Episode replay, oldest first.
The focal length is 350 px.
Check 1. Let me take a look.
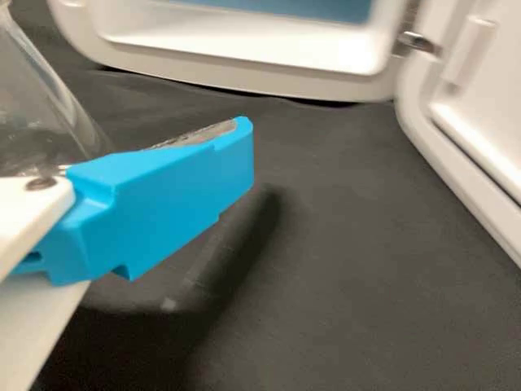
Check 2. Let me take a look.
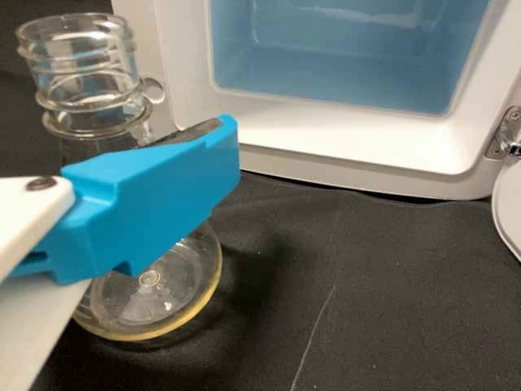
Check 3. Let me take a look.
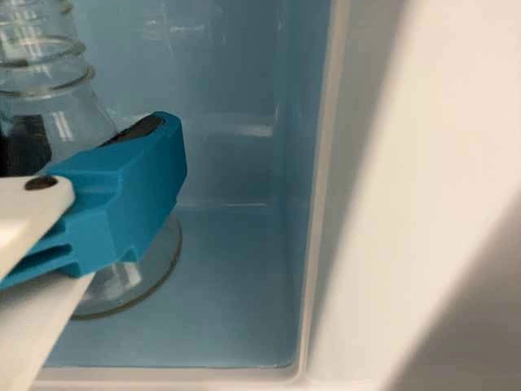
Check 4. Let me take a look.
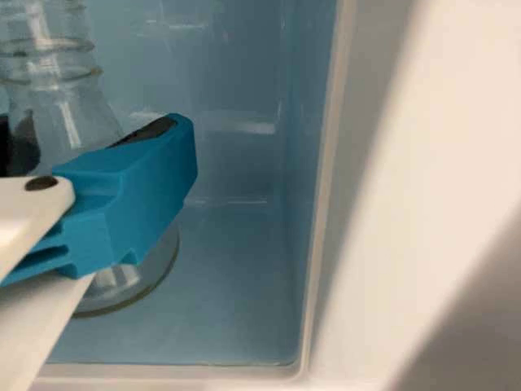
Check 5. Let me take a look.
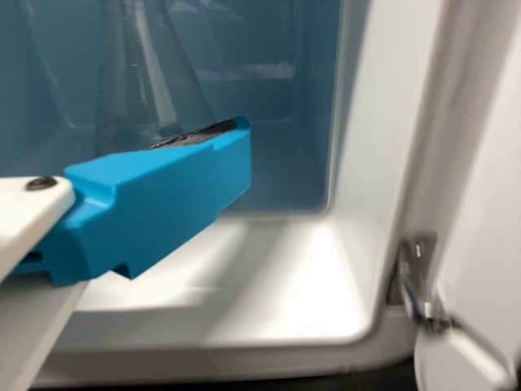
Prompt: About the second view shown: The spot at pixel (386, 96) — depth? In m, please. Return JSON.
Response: {"result_m": 0.320}

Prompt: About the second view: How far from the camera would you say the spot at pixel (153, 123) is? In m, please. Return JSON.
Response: {"result_m": 0.275}

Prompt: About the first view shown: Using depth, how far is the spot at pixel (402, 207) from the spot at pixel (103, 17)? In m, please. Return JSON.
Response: {"result_m": 0.251}

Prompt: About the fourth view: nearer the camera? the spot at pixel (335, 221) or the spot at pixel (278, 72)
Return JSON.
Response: {"result": "spot at pixel (335, 221)"}

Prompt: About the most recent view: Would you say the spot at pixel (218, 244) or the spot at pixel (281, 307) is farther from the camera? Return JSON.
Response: {"result": "spot at pixel (218, 244)"}

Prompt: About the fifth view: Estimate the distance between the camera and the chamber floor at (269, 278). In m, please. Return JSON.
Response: {"result_m": 0.166}

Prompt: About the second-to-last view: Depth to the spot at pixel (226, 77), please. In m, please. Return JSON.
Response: {"result_m": 0.211}

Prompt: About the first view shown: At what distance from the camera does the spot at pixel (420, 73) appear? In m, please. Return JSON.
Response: {"result_m": 0.219}

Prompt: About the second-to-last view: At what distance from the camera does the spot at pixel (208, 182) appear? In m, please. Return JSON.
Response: {"result_m": 0.249}

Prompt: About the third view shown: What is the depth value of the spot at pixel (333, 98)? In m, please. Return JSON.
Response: {"result_m": 0.082}

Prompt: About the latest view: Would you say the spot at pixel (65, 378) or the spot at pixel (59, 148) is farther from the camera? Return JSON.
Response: {"result": "spot at pixel (59, 148)"}

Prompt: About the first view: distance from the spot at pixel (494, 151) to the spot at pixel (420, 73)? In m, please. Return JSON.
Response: {"result_m": 0.068}

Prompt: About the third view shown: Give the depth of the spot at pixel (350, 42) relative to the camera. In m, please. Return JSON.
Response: {"result_m": 0.074}

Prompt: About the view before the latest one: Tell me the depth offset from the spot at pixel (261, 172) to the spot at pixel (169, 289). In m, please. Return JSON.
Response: {"result_m": -0.054}

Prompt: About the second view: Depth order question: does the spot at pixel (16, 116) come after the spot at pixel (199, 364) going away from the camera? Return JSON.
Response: {"result": true}

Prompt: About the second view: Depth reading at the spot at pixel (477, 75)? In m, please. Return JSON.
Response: {"result_m": 0.251}

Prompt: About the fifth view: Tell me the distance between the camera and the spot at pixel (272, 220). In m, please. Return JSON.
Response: {"result_m": 0.201}

